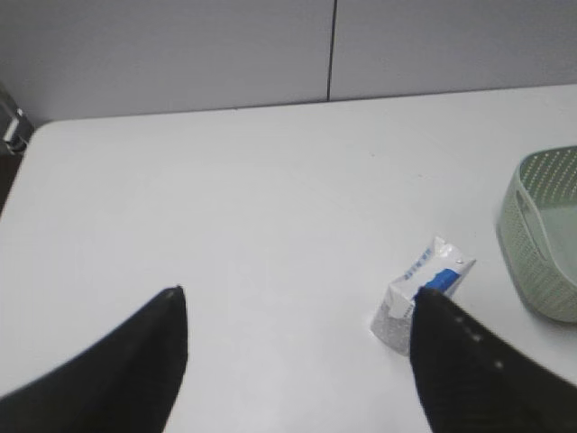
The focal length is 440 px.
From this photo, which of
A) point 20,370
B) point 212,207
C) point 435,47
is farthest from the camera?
point 435,47

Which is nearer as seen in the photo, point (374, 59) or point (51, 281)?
point (51, 281)

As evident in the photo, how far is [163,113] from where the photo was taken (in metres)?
0.616

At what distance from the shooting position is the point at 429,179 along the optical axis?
52.6 centimetres

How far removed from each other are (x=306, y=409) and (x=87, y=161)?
0.370 m

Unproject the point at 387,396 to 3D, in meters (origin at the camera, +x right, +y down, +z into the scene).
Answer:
(0.085, 0.170, 0.393)

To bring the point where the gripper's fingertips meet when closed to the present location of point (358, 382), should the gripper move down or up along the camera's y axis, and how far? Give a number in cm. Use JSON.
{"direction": "down", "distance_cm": 12.7}

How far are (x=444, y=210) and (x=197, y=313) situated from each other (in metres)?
0.290

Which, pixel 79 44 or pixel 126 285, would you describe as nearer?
pixel 126 285

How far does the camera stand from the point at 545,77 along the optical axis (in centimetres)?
62.1

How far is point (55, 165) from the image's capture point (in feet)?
1.717

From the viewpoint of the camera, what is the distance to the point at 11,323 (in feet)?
1.370

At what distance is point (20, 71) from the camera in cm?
54.5

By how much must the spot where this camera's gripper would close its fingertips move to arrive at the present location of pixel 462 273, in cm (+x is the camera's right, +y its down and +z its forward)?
(12.5, 2.0, 21.2)

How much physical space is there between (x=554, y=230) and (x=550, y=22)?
0.873 ft

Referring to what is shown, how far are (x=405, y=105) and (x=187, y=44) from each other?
28.9 centimetres

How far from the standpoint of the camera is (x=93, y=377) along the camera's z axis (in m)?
0.076

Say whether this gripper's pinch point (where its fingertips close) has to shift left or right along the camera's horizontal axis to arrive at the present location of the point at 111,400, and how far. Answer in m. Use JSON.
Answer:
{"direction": "left", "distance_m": 0.032}

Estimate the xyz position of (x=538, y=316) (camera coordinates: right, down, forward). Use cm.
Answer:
(24.1, 10.9, 43.6)

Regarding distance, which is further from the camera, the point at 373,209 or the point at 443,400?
the point at 373,209

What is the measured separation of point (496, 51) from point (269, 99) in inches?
12.00

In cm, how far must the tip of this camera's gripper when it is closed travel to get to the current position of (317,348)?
31.0

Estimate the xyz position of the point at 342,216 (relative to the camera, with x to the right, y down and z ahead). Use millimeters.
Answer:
(57, 14, 492)

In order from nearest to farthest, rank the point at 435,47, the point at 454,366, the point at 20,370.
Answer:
1. the point at 454,366
2. the point at 20,370
3. the point at 435,47

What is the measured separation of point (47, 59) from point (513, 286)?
58.4 cm

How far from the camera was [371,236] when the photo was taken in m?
0.480

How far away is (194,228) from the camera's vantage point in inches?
18.85
